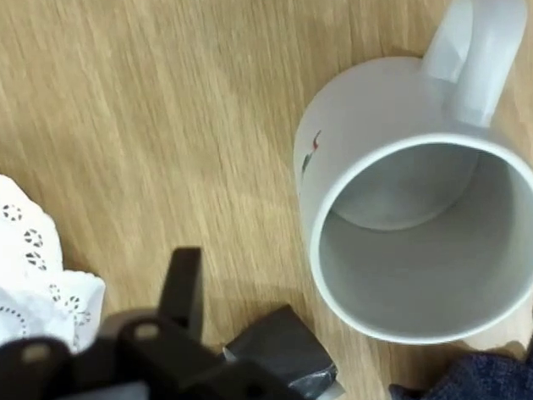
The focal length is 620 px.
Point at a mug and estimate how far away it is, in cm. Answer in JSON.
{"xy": [424, 231], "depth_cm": 31.6}
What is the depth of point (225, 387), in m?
0.092
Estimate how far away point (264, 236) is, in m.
0.341
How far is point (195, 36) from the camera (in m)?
0.299
